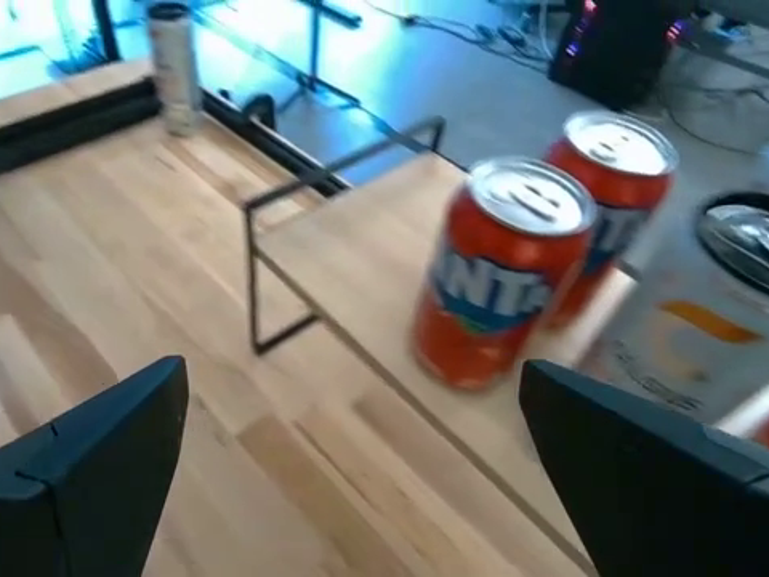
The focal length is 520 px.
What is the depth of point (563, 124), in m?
2.480
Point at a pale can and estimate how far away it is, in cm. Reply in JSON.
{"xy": [172, 39], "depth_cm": 62.2}
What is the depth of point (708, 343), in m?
0.173
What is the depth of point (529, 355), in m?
0.323
